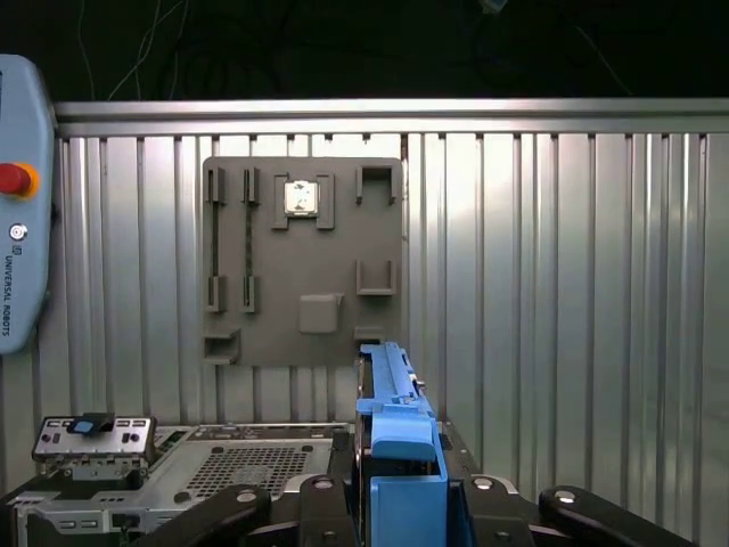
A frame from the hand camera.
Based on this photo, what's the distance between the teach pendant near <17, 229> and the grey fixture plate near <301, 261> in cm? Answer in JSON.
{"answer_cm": 28.0}
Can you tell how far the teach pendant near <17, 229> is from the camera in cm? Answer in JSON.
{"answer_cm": 44.0}
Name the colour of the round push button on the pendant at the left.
Red
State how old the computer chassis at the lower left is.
Can't tell from the photo
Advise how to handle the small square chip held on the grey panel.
Gently, by its edges
